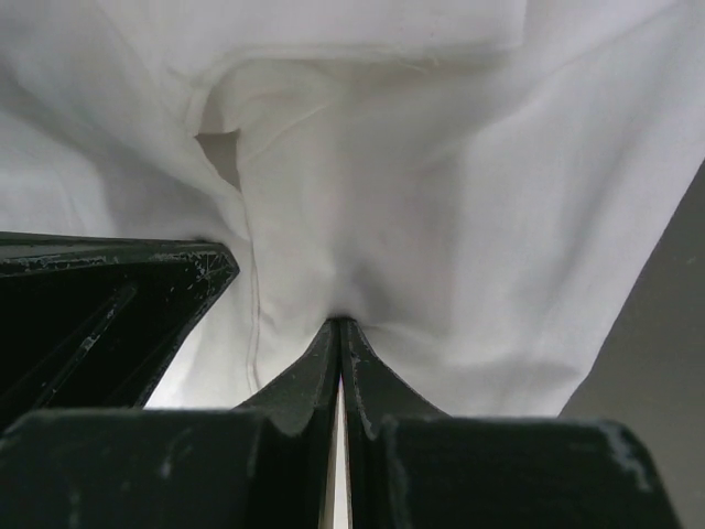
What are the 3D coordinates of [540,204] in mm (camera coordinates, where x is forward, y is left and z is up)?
(115, -50, 17)

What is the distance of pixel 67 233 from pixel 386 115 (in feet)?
0.411

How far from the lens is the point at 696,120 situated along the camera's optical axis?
9.7cm

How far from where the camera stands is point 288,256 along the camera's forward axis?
0.458 feet

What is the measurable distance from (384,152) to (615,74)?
0.057 meters

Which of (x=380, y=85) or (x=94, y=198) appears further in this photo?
(x=94, y=198)

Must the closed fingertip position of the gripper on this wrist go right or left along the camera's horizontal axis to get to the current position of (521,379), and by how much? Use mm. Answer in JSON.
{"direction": "right", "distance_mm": 58}

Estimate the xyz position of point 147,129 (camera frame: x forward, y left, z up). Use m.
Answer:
(0.131, 0.063, 0.043)

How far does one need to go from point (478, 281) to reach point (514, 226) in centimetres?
1.9

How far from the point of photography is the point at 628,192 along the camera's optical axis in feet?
0.355

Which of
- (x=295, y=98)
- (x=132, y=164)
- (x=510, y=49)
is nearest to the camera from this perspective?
(x=510, y=49)

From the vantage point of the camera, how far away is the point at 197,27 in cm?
11.6

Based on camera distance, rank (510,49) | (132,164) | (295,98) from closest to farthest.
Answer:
(510,49) → (295,98) → (132,164)

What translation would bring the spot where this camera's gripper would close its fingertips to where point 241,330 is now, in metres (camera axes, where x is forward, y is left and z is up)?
(0.010, 0.037, -0.003)

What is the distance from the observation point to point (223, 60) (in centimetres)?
11.7

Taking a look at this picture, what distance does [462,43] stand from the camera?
0.101 metres

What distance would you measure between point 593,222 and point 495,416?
2.99 inches

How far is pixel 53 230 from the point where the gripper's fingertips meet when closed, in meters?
0.112

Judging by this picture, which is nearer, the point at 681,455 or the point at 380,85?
the point at 380,85

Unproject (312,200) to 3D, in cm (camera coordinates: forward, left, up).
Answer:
(12.9, 1.2, 2.0)

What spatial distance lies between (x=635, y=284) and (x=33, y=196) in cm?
19.8

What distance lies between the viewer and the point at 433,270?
0.424 ft

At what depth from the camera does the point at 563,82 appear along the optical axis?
103 mm

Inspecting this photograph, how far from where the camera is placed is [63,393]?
0.104 metres

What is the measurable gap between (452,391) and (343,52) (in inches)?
4.30

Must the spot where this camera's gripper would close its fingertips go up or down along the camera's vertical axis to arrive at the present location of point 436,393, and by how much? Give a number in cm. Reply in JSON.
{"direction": "down", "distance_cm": 2.3}
